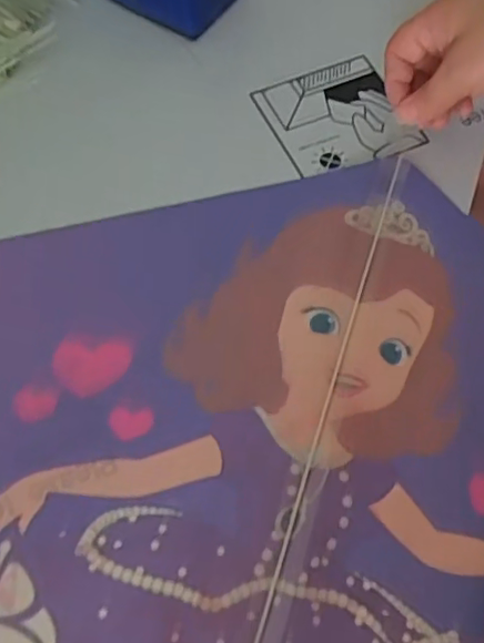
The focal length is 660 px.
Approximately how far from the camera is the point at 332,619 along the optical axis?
0.320 meters

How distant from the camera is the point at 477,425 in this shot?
0.351 meters

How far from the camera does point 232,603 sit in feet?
1.068

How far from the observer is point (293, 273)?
1.296 feet

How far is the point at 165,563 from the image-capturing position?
0.338 metres

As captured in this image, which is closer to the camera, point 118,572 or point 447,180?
point 118,572

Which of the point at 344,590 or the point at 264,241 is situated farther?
the point at 264,241

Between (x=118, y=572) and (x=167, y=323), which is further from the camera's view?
(x=167, y=323)

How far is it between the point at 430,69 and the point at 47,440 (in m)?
0.318

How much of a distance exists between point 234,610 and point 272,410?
9.8cm

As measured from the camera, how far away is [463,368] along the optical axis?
0.366m

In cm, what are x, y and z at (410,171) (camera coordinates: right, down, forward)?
(10.7, -9.6, 40.4)

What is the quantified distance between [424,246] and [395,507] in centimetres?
15.6

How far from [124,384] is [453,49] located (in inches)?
10.52

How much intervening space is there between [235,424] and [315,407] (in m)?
0.044

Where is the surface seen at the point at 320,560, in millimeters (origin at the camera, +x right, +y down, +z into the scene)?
(39, 117, 330)

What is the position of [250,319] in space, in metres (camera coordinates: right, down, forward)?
(0.006, -0.001, 0.386)

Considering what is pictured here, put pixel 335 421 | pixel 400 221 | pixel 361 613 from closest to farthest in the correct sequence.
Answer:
pixel 361 613 → pixel 335 421 → pixel 400 221

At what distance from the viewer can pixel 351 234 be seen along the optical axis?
1.320 feet

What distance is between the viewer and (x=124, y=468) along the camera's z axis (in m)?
0.356

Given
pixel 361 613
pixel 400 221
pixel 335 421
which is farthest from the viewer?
pixel 400 221

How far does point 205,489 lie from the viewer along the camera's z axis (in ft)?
1.149

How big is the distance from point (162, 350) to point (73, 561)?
0.373ft
